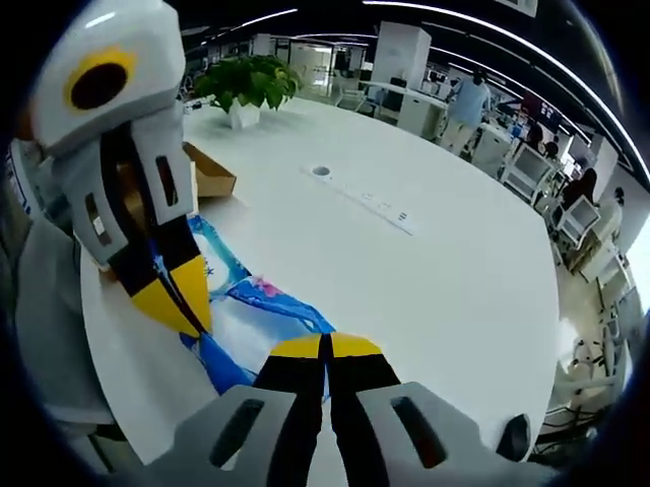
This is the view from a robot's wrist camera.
Input: So how far away from us is the potted plant near (242, 83) in this picture, in centimeters?
Output: Approx. 51.0 centimeters
Input: What's the camera's distance to the socket strip near (366, 201), in centimeters?
Output: Approx. 41.6 centimeters
Input: Point (248, 189) is further than the pack near (258, 312) by how much, in centimeters?
Output: Approx. 27.5 centimeters
Input: Find how much deeper point (259, 231) is than point (208, 343) in this image. Measure in centimeters.
Output: Approx. 23.4 centimeters
Input: So which is further, point (186, 369) or point (444, 100)?
Output: Point (444, 100)
